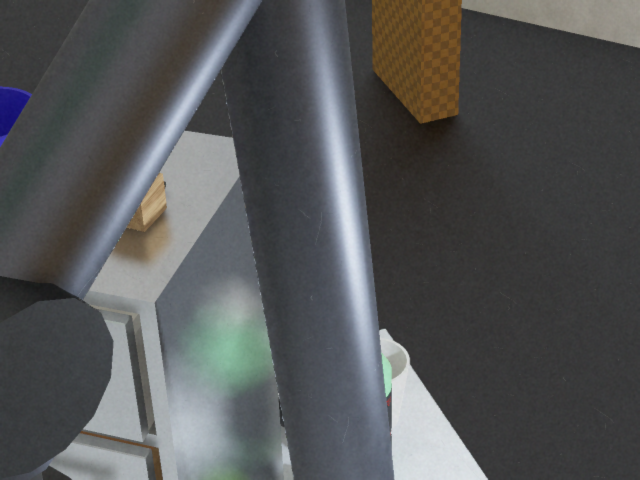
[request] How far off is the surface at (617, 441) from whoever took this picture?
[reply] 8.0 feet.
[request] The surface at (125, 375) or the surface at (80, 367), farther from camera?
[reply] The surface at (125, 375).
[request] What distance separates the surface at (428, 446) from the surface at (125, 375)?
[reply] 1.7 feet.
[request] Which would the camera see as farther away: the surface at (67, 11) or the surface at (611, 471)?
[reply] The surface at (67, 11).
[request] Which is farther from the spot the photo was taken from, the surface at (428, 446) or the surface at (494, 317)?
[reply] The surface at (494, 317).
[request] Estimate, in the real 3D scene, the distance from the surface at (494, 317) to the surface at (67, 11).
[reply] 5.8 feet.
